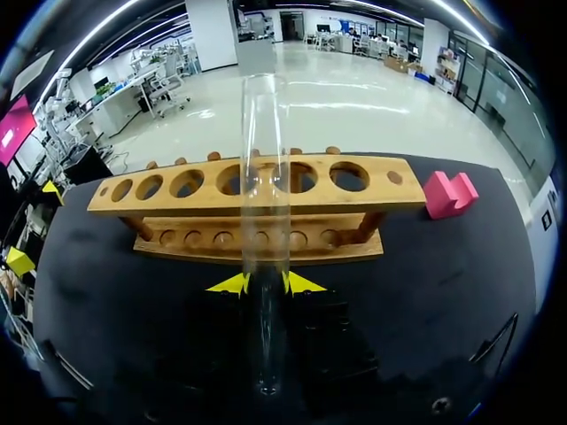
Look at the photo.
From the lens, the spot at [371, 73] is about ten feet away.
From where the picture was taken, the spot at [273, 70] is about nine feet away.
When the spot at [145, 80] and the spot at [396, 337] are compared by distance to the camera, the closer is the spot at [396, 337].
